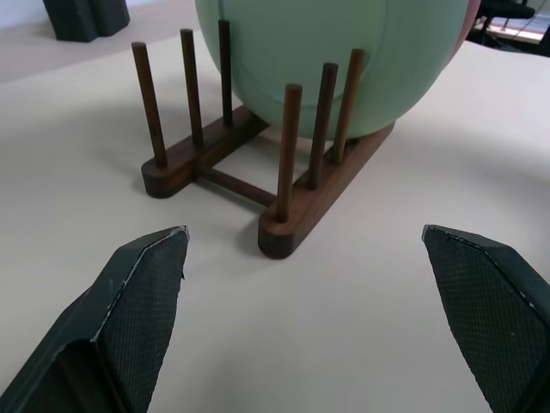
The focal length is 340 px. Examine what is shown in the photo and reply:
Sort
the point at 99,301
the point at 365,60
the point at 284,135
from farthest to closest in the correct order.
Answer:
the point at 365,60
the point at 284,135
the point at 99,301

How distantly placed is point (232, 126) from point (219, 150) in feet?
0.10

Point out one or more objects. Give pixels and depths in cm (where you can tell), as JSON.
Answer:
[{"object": "black block", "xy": [86, 15], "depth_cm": 47.0}, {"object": "rack", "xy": [296, 213], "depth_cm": 20.1}, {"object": "green plate", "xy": [327, 59]}]

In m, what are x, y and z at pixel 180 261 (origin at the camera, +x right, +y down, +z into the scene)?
(-0.027, 0.016, 0.098)

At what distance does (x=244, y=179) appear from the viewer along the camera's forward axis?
25.9 centimetres

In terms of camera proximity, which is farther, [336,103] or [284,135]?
[336,103]

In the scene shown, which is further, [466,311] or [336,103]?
[336,103]

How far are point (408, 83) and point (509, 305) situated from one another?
0.17 metres

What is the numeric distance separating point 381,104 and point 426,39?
45mm

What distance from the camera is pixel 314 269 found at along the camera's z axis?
194mm

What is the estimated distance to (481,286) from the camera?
0.07 m

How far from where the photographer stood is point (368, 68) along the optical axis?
206 mm

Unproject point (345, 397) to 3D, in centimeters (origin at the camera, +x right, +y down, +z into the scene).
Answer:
(2.8, 7.5, 13.3)

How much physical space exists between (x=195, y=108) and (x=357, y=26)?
0.389 feet

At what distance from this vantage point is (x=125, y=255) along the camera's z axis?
7.4 cm

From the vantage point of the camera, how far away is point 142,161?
10.52 inches

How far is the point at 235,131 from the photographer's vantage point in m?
0.28

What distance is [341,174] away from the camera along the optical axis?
0.24 metres
